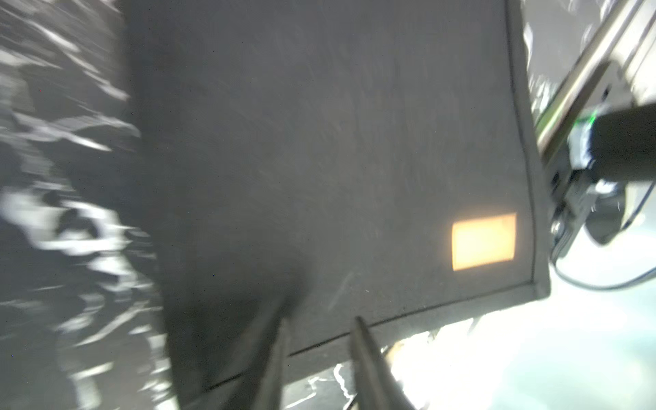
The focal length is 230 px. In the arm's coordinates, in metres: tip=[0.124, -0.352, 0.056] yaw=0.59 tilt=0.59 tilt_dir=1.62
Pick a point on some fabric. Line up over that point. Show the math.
Fabric: at (318, 142)
Where the gripper would land: (298, 294)
Error right in the image: about 0.010 m
Error up in the image: about 0.082 m
Image right, in the arm's axes = (cos(yaw), sin(yaw)) = (cos(0.59), sin(0.59)) = (0.831, 0.556)
Image up, in the arm's axes = (-sin(yaw), cos(yaw)) = (-0.556, 0.831)
Move = error right * image right + error up * image up = 0.010 * (0.831, 0.556) + 0.082 * (-0.556, 0.831) = (-0.037, 0.074) m
New position = tip + move = (0.124, -0.352) + (-0.037, 0.074) = (0.087, -0.278) m
Length of the move = sqrt((-0.037)^2 + 0.074^2) = 0.083 m
Lined up before moving (within 0.02 m)? 0.083 >= 0.02, so no
